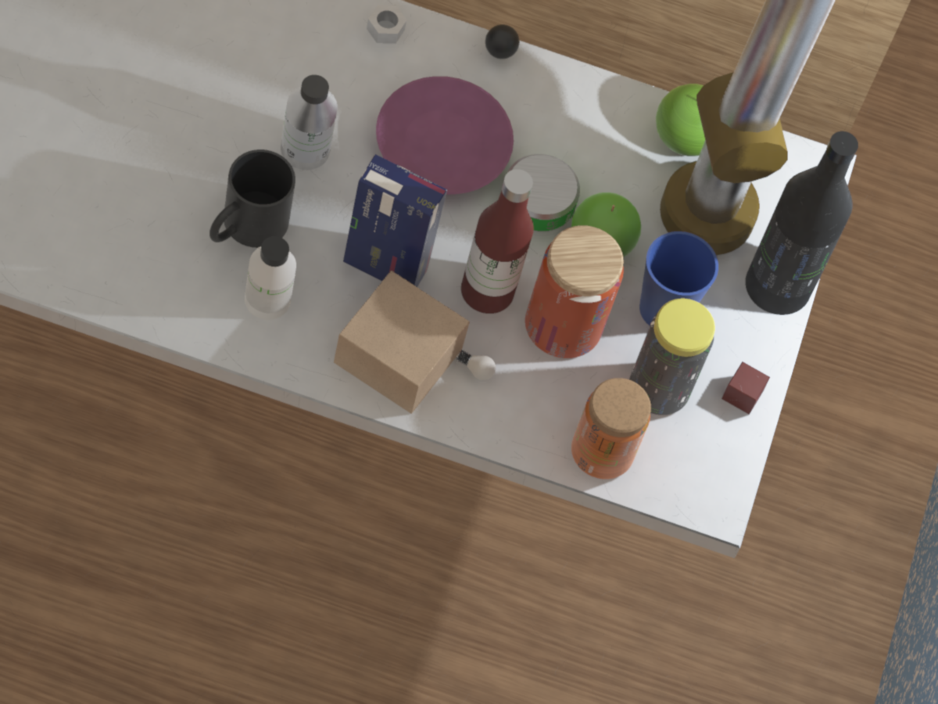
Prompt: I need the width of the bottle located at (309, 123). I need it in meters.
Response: About 0.05 m.

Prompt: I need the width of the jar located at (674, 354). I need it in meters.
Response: About 0.07 m.

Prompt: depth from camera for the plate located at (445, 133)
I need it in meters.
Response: About 3.31 m.

